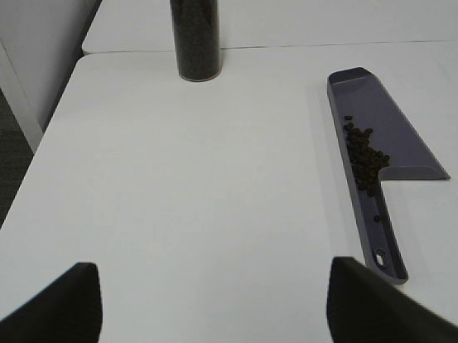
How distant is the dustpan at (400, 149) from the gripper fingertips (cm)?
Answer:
44.5
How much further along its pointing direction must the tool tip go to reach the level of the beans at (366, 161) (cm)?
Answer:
35.4
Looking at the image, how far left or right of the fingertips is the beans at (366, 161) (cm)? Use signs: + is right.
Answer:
+18.7
